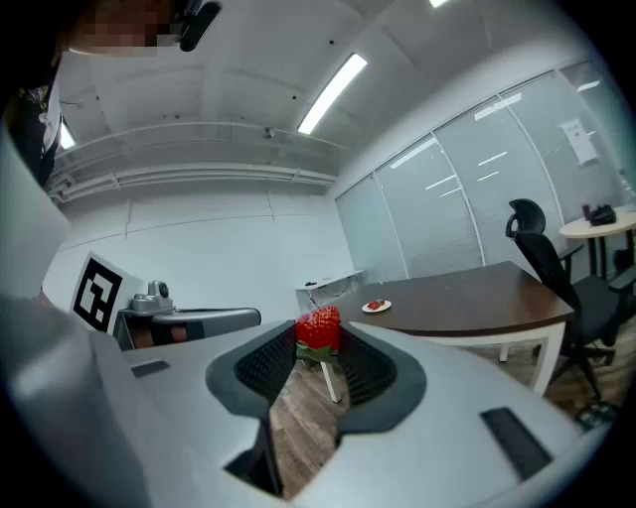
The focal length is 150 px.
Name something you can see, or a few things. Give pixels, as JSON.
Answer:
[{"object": "strawberry", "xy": [319, 324]}]

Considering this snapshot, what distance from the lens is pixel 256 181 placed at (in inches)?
100.02

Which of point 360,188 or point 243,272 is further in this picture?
point 360,188

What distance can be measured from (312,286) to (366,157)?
2318 millimetres

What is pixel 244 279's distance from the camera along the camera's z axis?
2.091 meters

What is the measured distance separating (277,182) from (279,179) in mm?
421

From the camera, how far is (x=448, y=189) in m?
1.396

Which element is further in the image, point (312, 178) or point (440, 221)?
point (312, 178)

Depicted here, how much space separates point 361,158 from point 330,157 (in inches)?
32.93

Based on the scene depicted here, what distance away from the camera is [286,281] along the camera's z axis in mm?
2397

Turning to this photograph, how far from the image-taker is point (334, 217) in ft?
10.037

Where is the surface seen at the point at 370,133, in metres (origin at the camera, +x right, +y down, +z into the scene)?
(0.845, -1.969, 2.060)

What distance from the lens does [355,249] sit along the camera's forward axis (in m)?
2.834

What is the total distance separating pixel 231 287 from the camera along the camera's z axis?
1966mm

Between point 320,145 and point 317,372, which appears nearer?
point 317,372

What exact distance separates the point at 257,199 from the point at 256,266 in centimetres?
118.0

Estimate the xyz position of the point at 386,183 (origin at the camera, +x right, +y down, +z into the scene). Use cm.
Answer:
(101.6, -104.1, 207.3)

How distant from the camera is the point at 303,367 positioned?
1.380 meters
